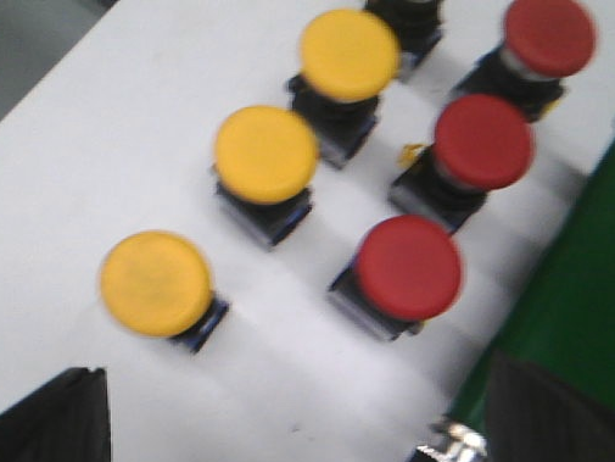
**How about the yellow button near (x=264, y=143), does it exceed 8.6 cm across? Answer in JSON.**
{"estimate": false}

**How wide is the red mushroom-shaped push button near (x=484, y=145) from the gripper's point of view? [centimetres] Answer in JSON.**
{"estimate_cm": 3.7}

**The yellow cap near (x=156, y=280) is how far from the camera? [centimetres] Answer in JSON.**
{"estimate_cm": 20.4}

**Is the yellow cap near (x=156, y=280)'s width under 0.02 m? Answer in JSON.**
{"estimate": false}

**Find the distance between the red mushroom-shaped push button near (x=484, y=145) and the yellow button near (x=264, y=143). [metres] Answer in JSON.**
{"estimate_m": 0.081}

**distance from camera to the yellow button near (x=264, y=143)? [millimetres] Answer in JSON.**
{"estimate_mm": 219}

